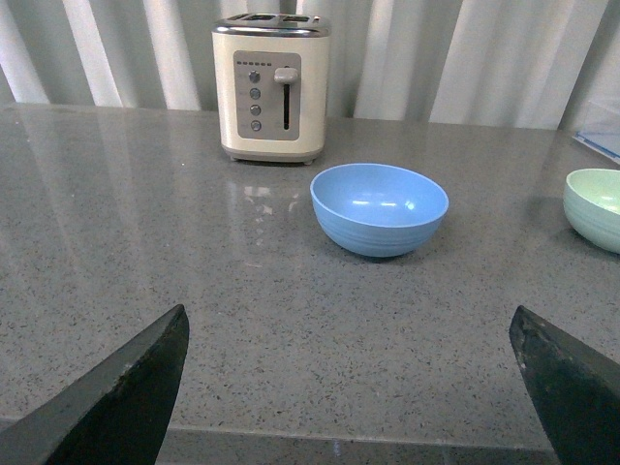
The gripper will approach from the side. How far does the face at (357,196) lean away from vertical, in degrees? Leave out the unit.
26

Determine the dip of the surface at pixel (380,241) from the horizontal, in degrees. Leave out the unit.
76

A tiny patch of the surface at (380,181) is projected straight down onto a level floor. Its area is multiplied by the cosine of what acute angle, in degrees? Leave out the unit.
74

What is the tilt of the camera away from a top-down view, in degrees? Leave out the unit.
58

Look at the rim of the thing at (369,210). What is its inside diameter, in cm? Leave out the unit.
13.3

